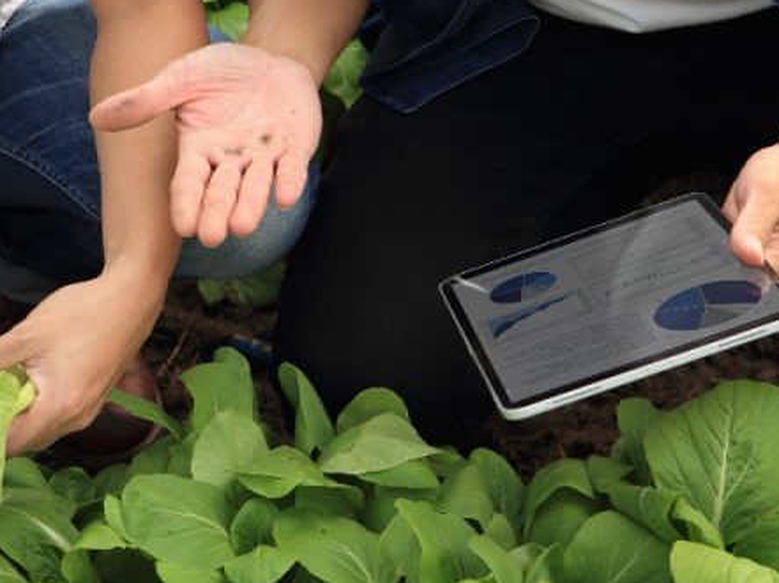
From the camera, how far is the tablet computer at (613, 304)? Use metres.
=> roughly 1.46 m
